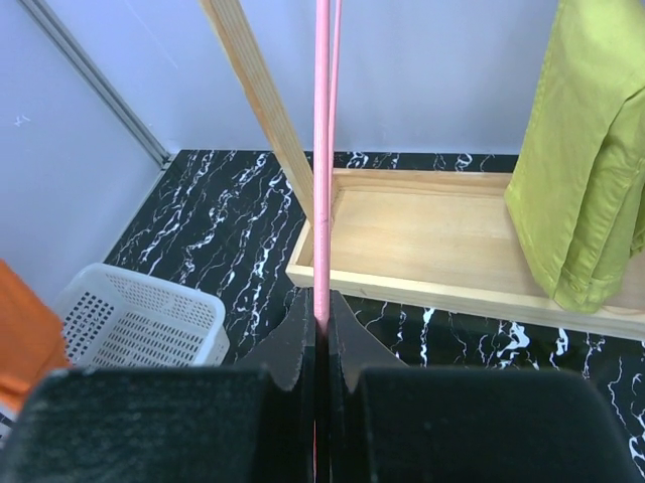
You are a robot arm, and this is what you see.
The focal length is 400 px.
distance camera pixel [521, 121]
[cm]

Somewhere near 67.4cm.

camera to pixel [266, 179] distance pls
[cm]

About 88.0cm from the camera.

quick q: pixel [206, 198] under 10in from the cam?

no

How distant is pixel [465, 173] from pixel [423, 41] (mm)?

Looks like 222mm.

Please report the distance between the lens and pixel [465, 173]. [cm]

Around 67.3cm.

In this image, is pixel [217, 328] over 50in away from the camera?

no

